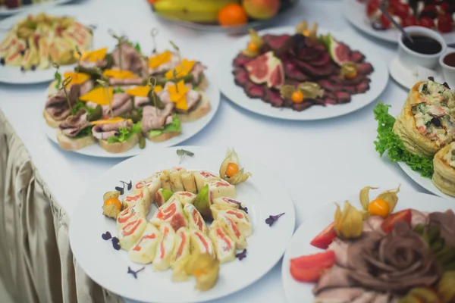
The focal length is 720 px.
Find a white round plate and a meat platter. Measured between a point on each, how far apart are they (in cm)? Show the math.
White round plate: at (149, 144), depth ≈ 115.8 cm
Meat platter: at (128, 101), depth ≈ 120.1 cm
Gap in the image plane ≈ 8.2 cm
Depth gap = 120.1 - 115.8 = 4.3 cm
Distance = √(gap in the image plane² + depth gap²) = √(8.2² + 4.3²) = 9.3 cm
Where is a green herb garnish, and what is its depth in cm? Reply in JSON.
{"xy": [396, 143], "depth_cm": 109.0}
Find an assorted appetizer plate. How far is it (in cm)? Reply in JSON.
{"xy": [313, 110], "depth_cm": 120.2}
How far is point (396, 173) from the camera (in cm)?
110.5
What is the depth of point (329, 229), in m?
0.966
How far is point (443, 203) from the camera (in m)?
1.014
